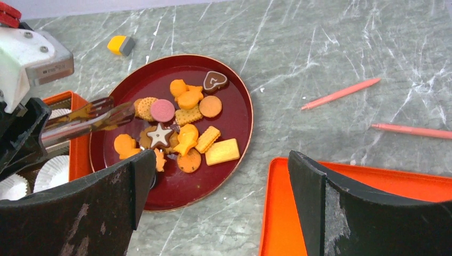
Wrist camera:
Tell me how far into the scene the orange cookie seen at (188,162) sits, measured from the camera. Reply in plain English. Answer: Roughly 0.383 meters from the viewpoint.
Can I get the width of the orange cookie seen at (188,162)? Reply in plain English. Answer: About 0.040 meters across.
